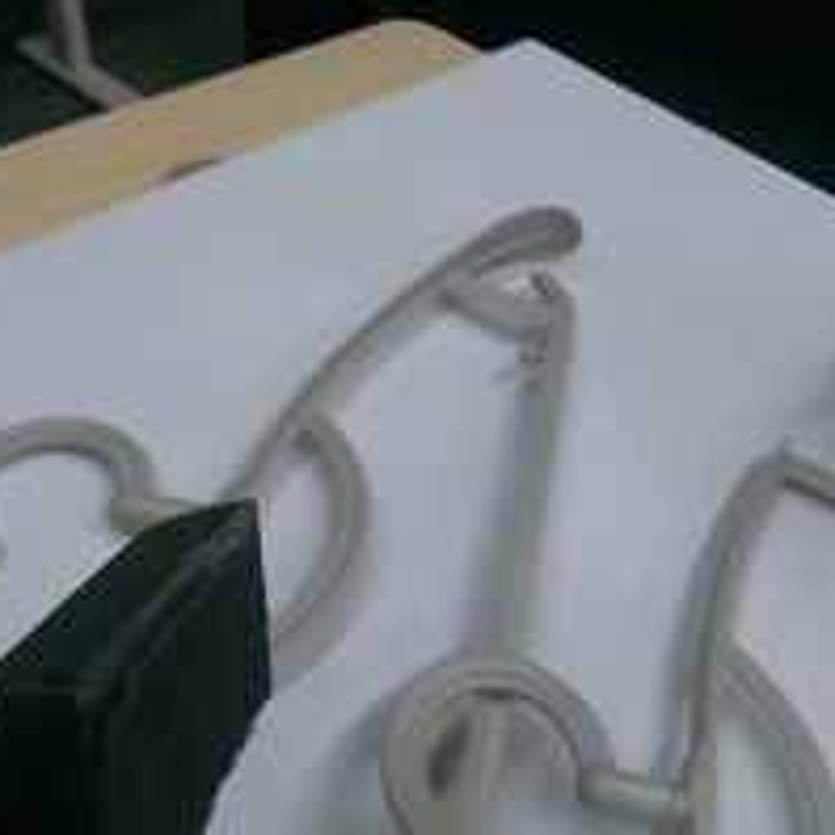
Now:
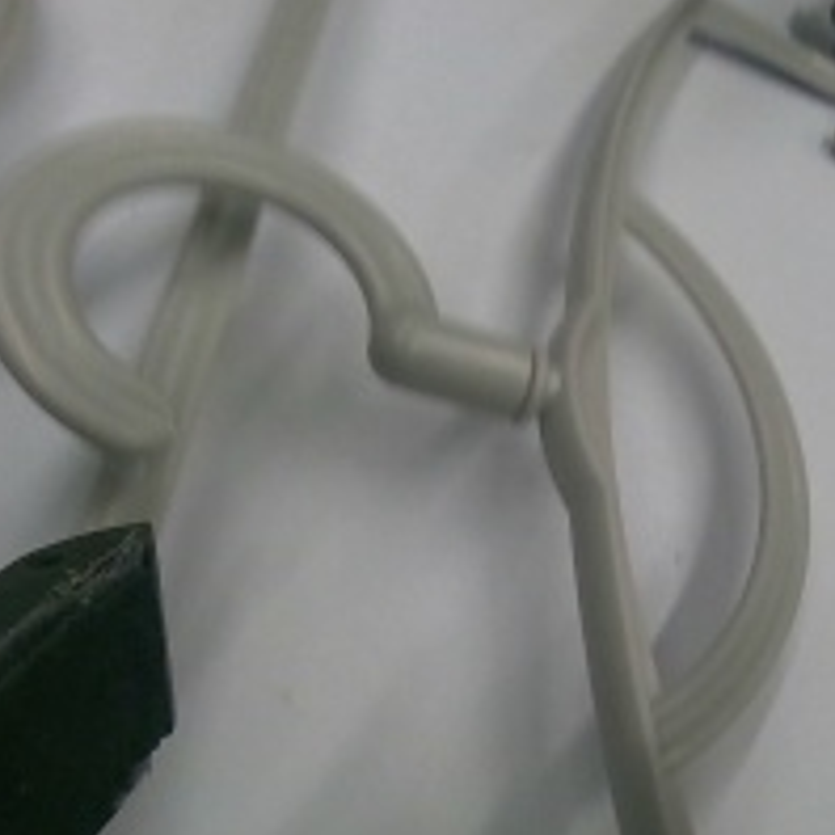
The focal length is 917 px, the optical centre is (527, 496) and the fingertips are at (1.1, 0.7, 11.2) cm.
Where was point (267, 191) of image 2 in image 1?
[518, 692]
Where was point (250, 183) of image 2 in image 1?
[509, 689]
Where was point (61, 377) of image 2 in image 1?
[426, 834]
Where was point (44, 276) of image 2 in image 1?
[413, 769]
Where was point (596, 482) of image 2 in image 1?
out of view
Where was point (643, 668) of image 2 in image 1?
out of view
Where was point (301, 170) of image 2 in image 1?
[537, 677]
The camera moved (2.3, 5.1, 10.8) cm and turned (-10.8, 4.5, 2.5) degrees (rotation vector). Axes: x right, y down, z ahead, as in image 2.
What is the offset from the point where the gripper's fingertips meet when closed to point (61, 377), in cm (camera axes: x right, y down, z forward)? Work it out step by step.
In image 1: (426, 834)
Lens distortion: small
Corrected for the turn = (426, 834) rotated by (10.8, -4.5, -2.5) degrees = (370, 656)
Shift in x = 370 - 61 = 309 px
Pixels from centre = 370 - 527 = -157 px
Depth = (focal length * move right - pixels from centre * move ahead) / shift = (917 * 2.3 - (-157) * 10.8) / 309 = (2109.1 - (-1695.6)) / 309 = 3804.7 / 309 = 12.3 cm
Right of the camera = (x - centre x) * depth / focal length = (61 - 527) * 12.3 / 917 = -6.3 cm
Down from the camera = (y - centre y) * depth / focal length = (377 - 496) * 12.3 / 917 = -1.6 cm
Offset = (right, down, depth) - fingertips = (-6.3, -1.6, 12.3) - (1.1, 0.7, 11.2) = (-7.4, -2.3, 1.1) cm
Would the fingertips close on that exact spot? no
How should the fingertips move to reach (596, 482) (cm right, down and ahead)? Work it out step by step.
In image 1: out of view, so can't triangulate
Depth by eye ~ 15.3 cm
Right of the camera = (x - centre x) * depth / focal length = (596 - 527) * 15.3 / 917 = 1.2 cm
Down from the camera = (y - centre y) * depth / focal length = (482 - 496) * 15.3 / 917 = -0.2 cm
Offset = (right, down, depth) - fingertips = (1.2, -0.2, 15.3) - (1.1, 0.7, 11.2) = (0.1, -0.9, 4.1) cm
Would the fingertips close on that exact spot? no
